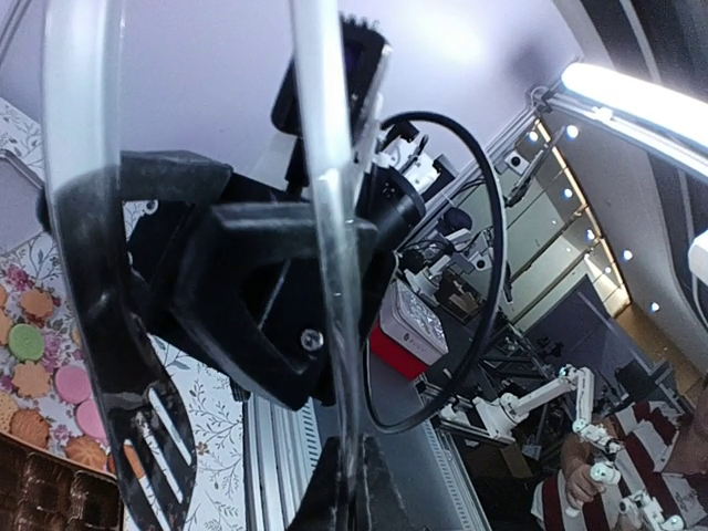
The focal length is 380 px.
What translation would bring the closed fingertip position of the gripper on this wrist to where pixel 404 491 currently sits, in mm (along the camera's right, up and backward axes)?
(94, -354, -480)

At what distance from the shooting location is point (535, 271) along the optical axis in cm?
485.5

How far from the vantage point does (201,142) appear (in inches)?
27.32

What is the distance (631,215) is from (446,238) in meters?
4.163

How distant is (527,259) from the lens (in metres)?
4.850

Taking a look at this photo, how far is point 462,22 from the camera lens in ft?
2.141

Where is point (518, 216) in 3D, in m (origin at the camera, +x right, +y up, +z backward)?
(2.202, 0.579, -4.607)

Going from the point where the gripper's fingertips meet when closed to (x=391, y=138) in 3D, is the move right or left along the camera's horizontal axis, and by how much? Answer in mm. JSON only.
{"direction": "right", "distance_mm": 47}

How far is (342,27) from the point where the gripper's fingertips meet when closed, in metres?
0.145

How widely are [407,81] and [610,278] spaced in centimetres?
558.8

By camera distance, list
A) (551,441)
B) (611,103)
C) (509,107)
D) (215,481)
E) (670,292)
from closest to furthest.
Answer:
(215,481)
(611,103)
(509,107)
(551,441)
(670,292)

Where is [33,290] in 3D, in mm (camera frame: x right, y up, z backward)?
(-376, -36, -338)

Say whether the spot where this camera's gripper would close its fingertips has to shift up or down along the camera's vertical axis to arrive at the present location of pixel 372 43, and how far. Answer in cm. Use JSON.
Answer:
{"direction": "up", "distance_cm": 13.3}

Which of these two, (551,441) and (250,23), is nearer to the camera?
(250,23)

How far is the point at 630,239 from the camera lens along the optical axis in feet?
13.441

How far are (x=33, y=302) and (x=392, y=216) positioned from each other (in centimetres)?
40.9

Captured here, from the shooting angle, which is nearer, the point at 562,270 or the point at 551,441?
the point at 551,441

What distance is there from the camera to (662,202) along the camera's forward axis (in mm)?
2835

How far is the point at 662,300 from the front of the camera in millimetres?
4350

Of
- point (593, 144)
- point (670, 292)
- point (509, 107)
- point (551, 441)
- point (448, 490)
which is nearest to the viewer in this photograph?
point (448, 490)

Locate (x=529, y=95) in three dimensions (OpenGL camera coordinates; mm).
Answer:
(419, 386, -760)

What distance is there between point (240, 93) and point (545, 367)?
341.3 centimetres

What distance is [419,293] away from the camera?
60.13 inches

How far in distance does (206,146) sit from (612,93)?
788 millimetres

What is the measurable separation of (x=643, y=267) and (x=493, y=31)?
5335 millimetres

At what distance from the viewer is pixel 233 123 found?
2.256 feet

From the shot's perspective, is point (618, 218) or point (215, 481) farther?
point (618, 218)
